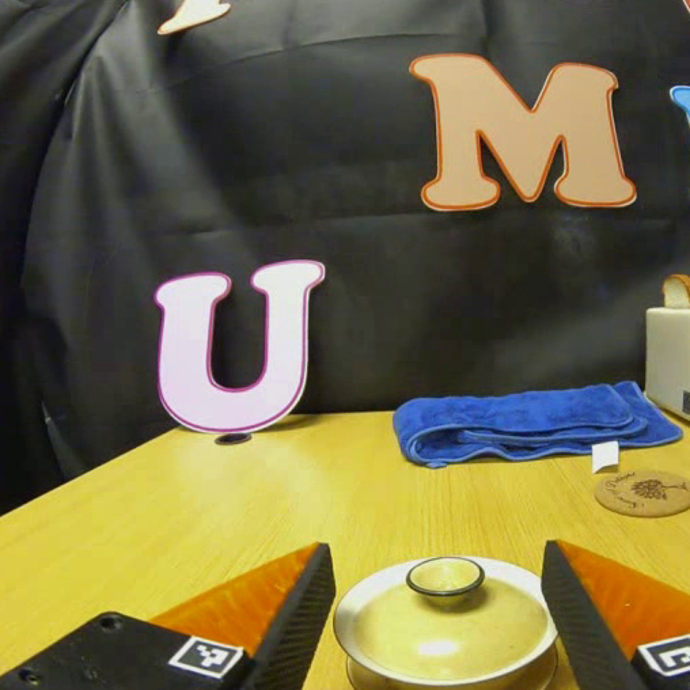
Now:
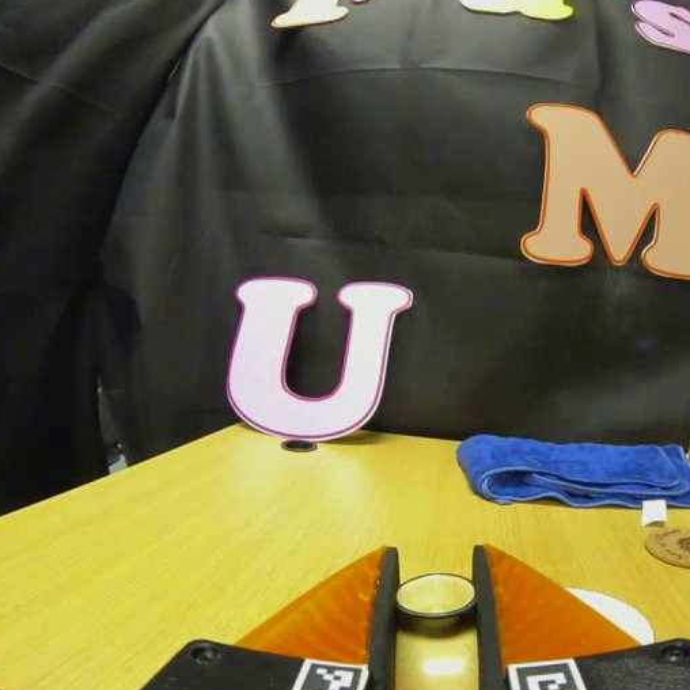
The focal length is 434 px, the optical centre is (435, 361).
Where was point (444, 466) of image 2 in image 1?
[380, 437]
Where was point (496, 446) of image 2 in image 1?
[428, 407]
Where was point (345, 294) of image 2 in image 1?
[258, 278]
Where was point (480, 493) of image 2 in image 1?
[410, 459]
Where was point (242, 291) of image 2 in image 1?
[160, 294]
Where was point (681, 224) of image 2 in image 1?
[591, 153]
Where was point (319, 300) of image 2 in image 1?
[234, 290]
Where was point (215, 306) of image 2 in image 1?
[136, 313]
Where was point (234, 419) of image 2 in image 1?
[170, 422]
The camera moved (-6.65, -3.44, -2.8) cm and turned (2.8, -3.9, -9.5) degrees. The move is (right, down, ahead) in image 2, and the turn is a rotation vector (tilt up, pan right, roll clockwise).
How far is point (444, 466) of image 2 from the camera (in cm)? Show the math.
Same point in image 1: (380, 437)
Lens distortion: too large to triangulate
Estimated depth: about 58.6 cm
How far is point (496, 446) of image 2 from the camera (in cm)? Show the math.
Same point in image 1: (428, 407)
Lens distortion: too large to triangulate
Estimated depth: about 57.7 cm
